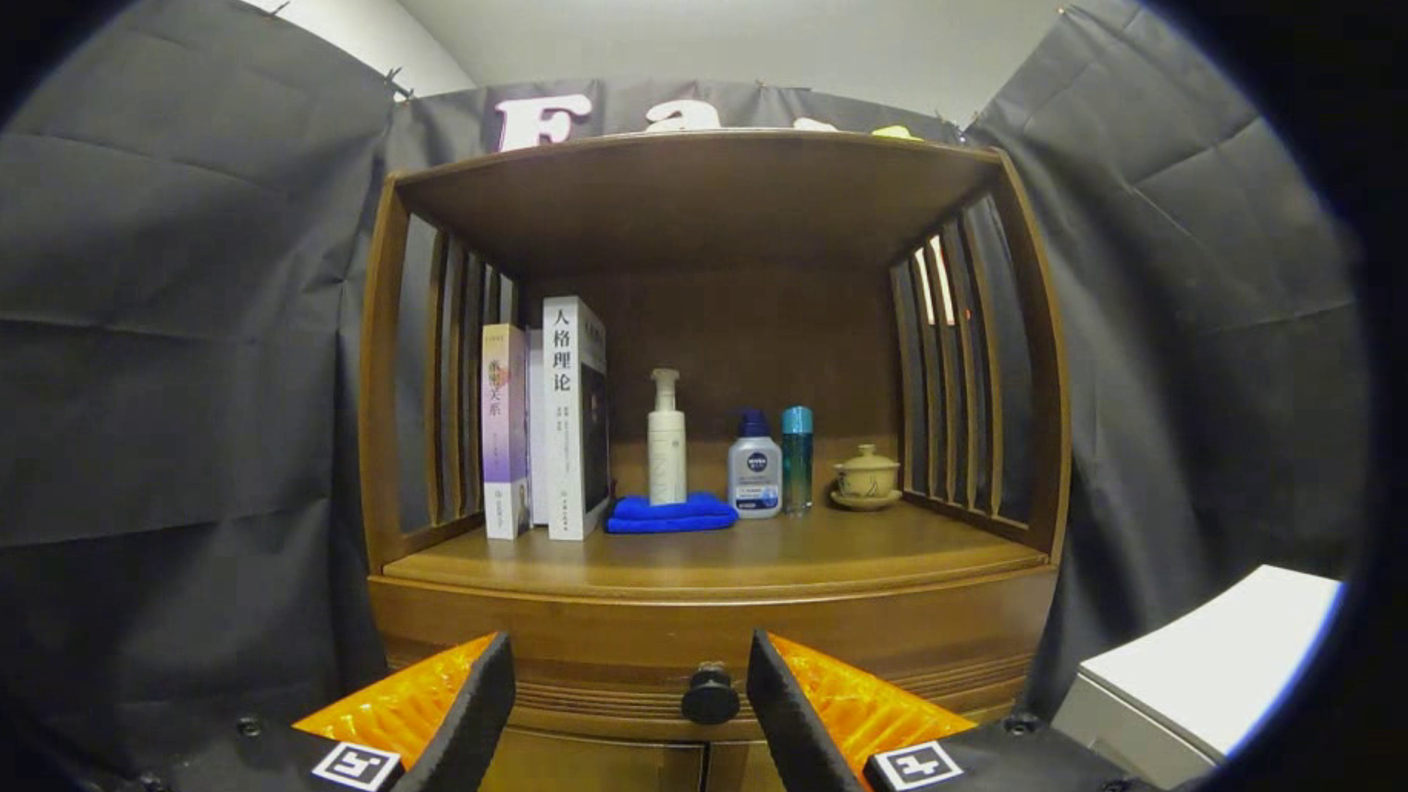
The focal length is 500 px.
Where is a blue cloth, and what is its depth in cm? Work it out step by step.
Location: (687, 515)
Opposite edges: (610, 516), (734, 510)
Span in pixels = √((734 − 610)² + (516 − 510)²) = 124 px
True span ≈ 12.7 cm
Depth = focal length × true span / span in pixels = 500 × 12.7 / 124 = 51.2 cm
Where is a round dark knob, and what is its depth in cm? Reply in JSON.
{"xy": [709, 703], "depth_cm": 27.3}
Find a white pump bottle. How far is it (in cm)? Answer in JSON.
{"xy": [667, 423], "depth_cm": 56.6}
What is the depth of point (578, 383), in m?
0.48
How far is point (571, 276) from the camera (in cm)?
67.6
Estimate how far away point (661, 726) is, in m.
0.30
